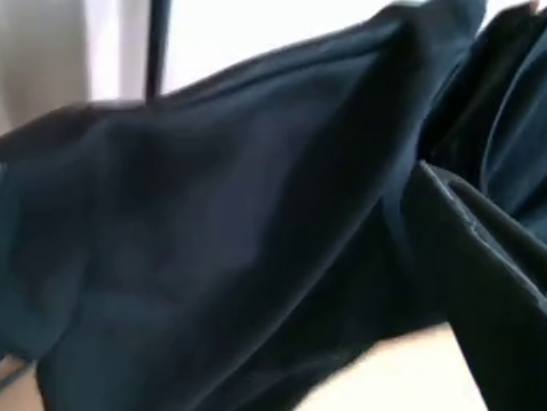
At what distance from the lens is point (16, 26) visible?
22.22 inches

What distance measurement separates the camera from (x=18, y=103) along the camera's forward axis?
2.240ft

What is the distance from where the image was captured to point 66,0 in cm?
57.3

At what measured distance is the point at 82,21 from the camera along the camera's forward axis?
2.012 ft

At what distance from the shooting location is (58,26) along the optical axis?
1.962 ft

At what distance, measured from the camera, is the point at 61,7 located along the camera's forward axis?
0.578m

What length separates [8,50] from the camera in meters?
0.591
